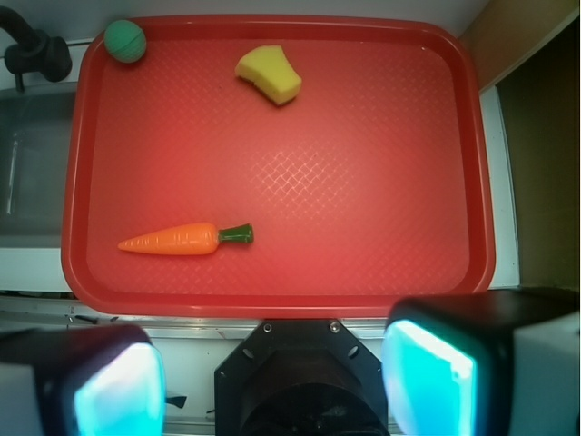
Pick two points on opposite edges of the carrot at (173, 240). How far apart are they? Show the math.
Real size ~ 12.6 cm
Opposite edges: (118, 245), (254, 235)
Apparent size = sqrt((254 - 118)**2 + (245 - 235)**2) = 136 px
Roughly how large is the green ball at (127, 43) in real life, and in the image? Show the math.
Real size ~ 4.3 cm
Opposite edges: (109, 24), (141, 57)
Apparent size = sqrt((141 - 109)**2 + (57 - 24)**2) = 46 px
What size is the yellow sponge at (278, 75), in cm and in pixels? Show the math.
Real size ~ 6.2 cm
Opposite edges: (247, 52), (299, 90)
Apparent size = sqrt((299 - 247)**2 + (90 - 52)**2) = 64 px
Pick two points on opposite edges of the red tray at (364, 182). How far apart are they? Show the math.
Real size ~ 39.8 cm
Opposite edges: (68, 167), (487, 167)
Apparent size = 487 - 68 = 419 px
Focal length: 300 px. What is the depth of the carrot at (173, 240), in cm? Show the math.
Depth = focal length * real size / apparent size = 300 * 12.6 / 136 = 27.8 cm
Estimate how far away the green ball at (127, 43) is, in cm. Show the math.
Depth = focal length * real size / apparent size = 300 * 4.3 / 46 = 28.0 cm
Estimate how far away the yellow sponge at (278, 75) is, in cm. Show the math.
Depth = focal length * real size / apparent size = 300 * 6.2 / 64 = 29.1 cm
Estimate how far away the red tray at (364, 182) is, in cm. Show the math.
Depth = focal length * real size / apparent size = 300 * 39.8 / 419 = 28.5 cm
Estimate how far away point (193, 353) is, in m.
0.28
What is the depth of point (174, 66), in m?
0.29
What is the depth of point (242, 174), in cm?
28.5
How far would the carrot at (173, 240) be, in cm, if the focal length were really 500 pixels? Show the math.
Depth = focal length * real size / apparent size = 500 * 12.6 / 136 = 46.3 cm
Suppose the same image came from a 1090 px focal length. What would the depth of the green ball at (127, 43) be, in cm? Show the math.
Depth = focal length * real size / apparent size = 1090 * 4.3 / 46 = 101.9 cm
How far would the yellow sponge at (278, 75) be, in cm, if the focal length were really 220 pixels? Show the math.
Depth = focal length * real size / apparent size = 220 * 6.2 / 64 = 21.3 cm
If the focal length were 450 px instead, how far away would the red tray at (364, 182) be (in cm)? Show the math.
Depth = focal length * real size / apparent size = 450 * 39.8 / 419 = 42.7 cm
